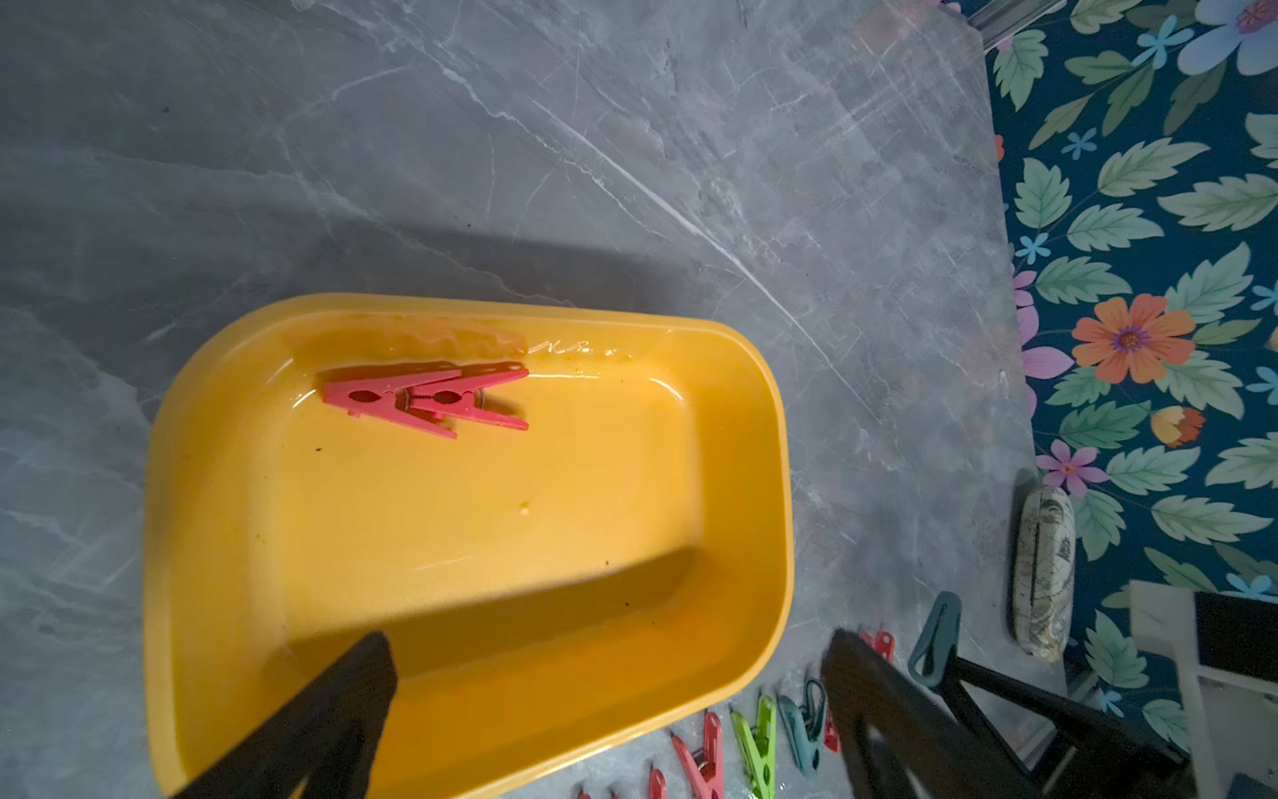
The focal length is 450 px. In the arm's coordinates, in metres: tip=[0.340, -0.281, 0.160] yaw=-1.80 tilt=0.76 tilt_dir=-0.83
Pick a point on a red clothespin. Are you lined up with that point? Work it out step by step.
Red clothespin: pixel (441, 395)
Where the gripper would land if lowered vertically: (484, 549)
Error right in the image: about -0.023 m
Error up in the image: about 0.069 m
Image right, in the arm's axes = (cos(yaw), sin(yaw)) = (cos(-1.80), sin(-1.80)) = (-0.227, -0.974)
Image up, in the arm's axes = (-sin(yaw), cos(yaw)) = (0.974, -0.227)
Move = error right * image right + error up * image up = -0.023 * (-0.227, -0.974) + 0.069 * (0.974, -0.227) = (0.072, 0.007) m
Goal = tip + move = (0.340, -0.281) + (0.072, 0.007) = (0.412, -0.274) m
Length of the move = sqrt(0.072^2 + 0.007^2) = 0.072 m
Lined up (within 0.02 m)? 0.072 >= 0.02, so no
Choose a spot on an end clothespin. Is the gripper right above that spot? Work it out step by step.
End clothespin: pixel (756, 739)
Where the gripper would land if lowered vertically: (484, 549)
Error right in the image: about 0.177 m
Error up in the image: about -0.127 m
Image right, in the arm's axes = (cos(yaw), sin(yaw)) = (cos(-1.80), sin(-1.80)) = (-0.227, -0.974)
Image up, in the arm's axes = (-sin(yaw), cos(yaw)) = (0.974, -0.227)
Move = error right * image right + error up * image up = 0.177 * (-0.227, -0.974) + (-0.127) * (0.974, -0.227) = (-0.164, -0.144) m
Goal = tip + move = (0.340, -0.281) + (-0.164, -0.144) = (0.176, -0.425) m
Length of the move = sqrt((-0.164)^2 + (-0.144)^2) = 0.218 m
Lined up (within 0.02 m)? 0.218 >= 0.02, so no
